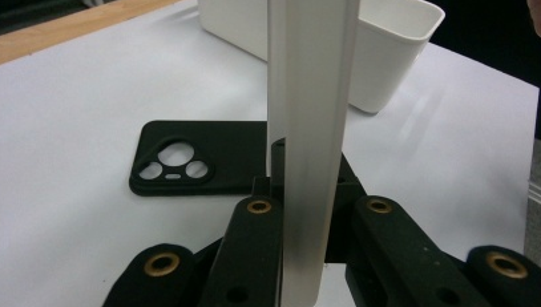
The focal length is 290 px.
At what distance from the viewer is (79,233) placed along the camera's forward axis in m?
0.200

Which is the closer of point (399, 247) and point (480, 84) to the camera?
point (399, 247)

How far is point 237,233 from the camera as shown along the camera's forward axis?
0.066 m

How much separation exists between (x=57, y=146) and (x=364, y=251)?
268mm

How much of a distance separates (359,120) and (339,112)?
0.858 feet

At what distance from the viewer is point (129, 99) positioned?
0.953 ft

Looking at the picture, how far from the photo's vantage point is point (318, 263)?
0.086 m

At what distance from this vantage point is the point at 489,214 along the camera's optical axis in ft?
0.814

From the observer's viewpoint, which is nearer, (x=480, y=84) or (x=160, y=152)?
(x=160, y=152)

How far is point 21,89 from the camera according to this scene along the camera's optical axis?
283 mm

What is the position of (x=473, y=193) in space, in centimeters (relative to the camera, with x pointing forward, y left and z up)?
(26.1, -18.8, -3.7)

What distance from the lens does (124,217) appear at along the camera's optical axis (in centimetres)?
21.1

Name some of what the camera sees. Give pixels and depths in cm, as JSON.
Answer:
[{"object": "black phone case", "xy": [193, 157], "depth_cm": 23.9}, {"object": "frosted phone case", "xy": [313, 145], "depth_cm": 6.7}]

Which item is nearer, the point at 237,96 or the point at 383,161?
the point at 383,161

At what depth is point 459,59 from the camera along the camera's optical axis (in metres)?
0.425

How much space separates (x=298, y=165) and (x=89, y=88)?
0.303 metres

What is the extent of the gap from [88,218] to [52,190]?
0.040 m

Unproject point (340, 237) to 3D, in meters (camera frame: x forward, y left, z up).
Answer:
(0.086, -0.021, -0.025)
